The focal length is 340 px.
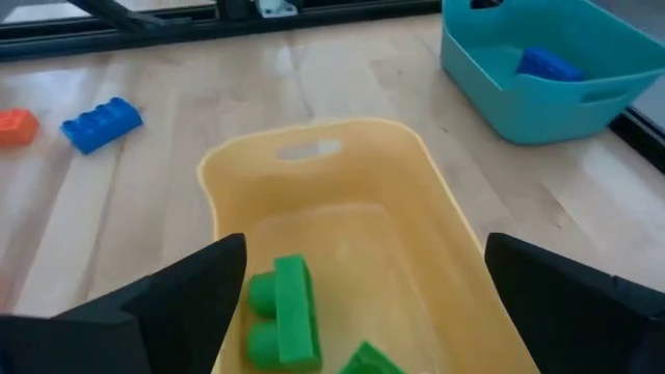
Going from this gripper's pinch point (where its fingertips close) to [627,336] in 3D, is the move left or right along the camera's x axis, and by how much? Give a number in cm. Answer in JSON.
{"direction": "right", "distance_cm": 4.3}

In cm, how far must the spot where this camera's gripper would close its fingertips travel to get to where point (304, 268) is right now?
10.8

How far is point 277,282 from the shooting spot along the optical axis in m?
0.197

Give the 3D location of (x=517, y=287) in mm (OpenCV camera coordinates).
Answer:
(50, 27, 90)

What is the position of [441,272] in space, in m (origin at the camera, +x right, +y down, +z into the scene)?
(0.062, 0.048, 0.193)

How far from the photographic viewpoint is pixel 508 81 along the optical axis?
387 millimetres

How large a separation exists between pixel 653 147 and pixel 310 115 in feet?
1.053

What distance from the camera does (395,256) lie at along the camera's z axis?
24.0cm

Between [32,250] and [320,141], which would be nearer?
[320,141]

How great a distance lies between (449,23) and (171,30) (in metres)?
0.354

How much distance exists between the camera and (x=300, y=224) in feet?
0.841

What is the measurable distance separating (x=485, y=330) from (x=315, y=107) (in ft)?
0.890

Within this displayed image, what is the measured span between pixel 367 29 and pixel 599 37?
0.890 feet

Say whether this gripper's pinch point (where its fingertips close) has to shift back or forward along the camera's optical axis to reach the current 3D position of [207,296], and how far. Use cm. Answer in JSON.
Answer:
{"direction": "back", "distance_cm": 2.9}

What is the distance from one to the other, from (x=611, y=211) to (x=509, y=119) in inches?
4.32

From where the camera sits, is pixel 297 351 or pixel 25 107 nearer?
pixel 297 351

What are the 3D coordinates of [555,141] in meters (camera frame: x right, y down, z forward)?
(0.212, -0.045, 0.317)

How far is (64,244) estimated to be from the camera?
251mm

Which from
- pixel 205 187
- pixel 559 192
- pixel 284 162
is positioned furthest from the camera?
pixel 559 192

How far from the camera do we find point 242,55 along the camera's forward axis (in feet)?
1.411

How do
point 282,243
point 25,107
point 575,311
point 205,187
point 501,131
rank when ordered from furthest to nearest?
point 25,107 → point 501,131 → point 282,243 → point 205,187 → point 575,311

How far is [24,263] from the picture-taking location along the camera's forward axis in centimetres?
24.1

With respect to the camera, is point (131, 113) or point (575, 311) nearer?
point (575, 311)

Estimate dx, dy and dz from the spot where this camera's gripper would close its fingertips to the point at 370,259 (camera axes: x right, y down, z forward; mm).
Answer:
(16, 32, 130)

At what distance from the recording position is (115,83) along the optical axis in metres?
0.391

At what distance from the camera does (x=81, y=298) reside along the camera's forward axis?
0.734 feet
